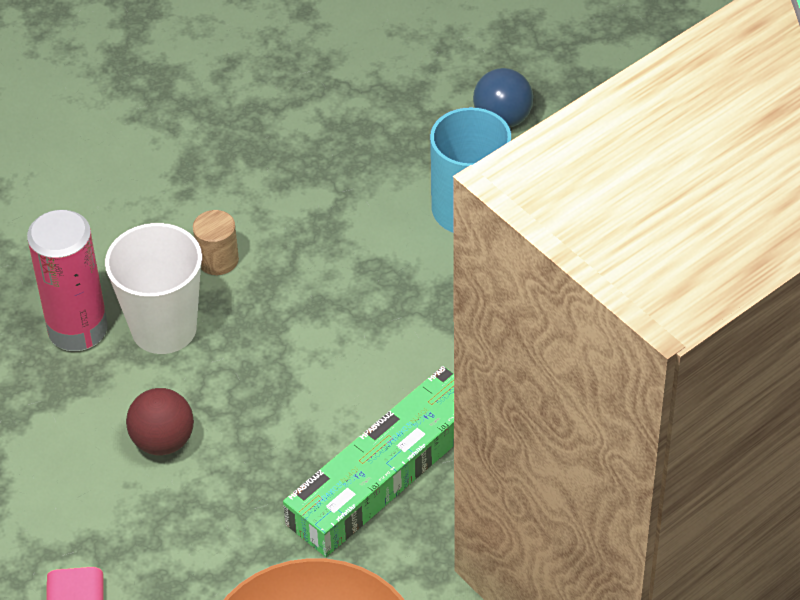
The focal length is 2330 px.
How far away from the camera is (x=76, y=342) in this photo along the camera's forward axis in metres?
2.033

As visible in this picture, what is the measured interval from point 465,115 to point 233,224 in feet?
0.759

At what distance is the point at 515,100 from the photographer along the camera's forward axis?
2171 millimetres

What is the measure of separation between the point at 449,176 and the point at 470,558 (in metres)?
0.385

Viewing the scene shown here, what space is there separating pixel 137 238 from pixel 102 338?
0.325 feet

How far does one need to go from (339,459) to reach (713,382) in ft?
1.662

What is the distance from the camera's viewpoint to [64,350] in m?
2.048

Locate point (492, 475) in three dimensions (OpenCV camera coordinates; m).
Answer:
(0.069, 0.130, 1.733)

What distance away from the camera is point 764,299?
4.802 feet

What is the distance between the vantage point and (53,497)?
194.7 centimetres

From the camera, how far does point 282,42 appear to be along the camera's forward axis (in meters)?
2.292

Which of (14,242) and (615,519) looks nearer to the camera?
(615,519)

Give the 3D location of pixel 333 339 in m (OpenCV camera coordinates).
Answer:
(-0.058, 0.035, 2.050)

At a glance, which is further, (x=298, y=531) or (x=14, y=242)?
(x=14, y=242)

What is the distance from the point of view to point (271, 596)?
1859 mm

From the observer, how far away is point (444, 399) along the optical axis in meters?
1.960
